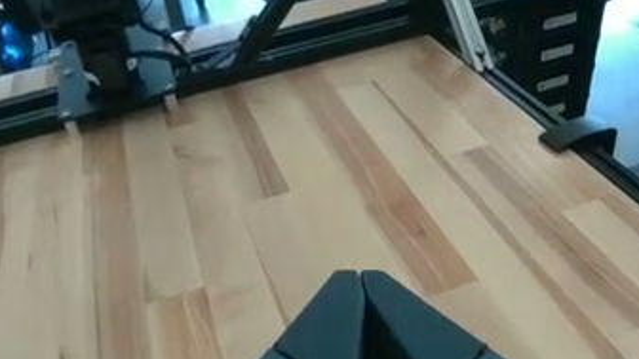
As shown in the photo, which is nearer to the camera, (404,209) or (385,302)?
(385,302)

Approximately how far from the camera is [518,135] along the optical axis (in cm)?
55.2

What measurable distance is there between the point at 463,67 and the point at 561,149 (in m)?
0.181

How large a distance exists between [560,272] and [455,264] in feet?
0.227

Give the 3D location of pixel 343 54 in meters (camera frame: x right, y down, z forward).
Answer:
(0.028, -0.147, 0.728)

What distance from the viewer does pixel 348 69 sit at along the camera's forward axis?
2.284ft

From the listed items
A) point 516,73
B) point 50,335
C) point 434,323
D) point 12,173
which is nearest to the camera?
point 434,323

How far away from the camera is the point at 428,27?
2.418ft

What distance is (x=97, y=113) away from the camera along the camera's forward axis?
65.4 centimetres

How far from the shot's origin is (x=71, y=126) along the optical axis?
2.106ft

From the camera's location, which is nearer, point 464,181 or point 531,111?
point 464,181

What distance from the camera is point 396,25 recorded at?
736 millimetres

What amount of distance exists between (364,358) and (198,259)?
402 millimetres

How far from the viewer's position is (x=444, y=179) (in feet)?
1.685

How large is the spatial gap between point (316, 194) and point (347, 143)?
0.080 metres

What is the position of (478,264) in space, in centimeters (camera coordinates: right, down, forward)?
(11.1, 6.0, 43.2)

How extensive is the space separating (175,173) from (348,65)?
247 mm

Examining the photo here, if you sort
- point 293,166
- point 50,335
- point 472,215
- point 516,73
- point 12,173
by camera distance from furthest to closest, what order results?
point 516,73 → point 12,173 → point 293,166 → point 472,215 → point 50,335

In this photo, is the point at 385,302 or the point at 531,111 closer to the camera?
the point at 385,302

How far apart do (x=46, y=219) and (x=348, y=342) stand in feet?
1.709

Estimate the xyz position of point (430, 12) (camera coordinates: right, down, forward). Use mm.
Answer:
(129, -195, 726)

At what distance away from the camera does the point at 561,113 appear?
86.1cm

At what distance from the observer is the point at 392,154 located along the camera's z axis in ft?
1.809
